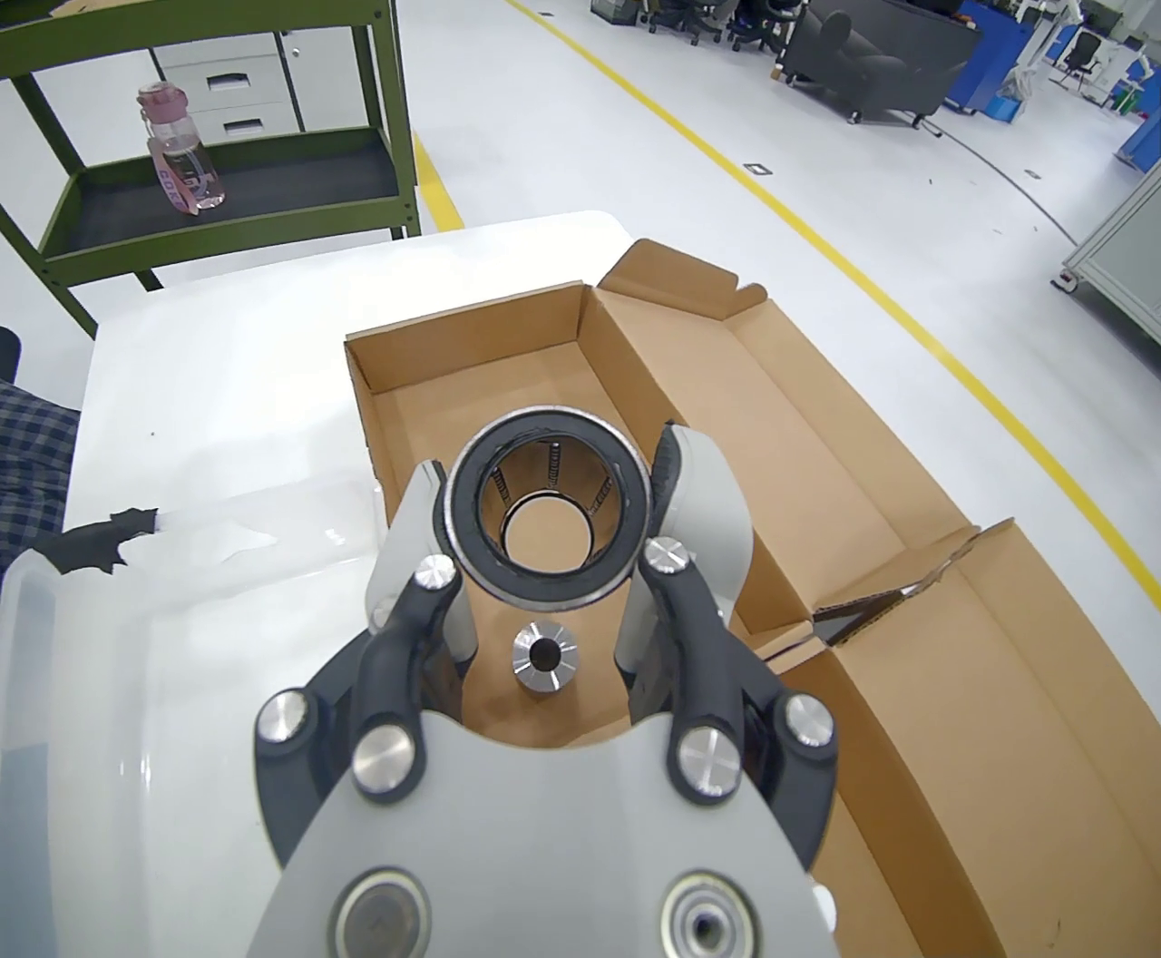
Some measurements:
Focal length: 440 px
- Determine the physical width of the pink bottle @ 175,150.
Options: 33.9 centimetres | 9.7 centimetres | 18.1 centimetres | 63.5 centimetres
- 9.7 centimetres
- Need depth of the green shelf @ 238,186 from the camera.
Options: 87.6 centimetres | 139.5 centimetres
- 87.6 centimetres
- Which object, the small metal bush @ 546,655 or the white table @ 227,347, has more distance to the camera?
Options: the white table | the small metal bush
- the white table
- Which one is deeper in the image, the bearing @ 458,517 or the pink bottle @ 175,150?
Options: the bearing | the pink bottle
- the pink bottle
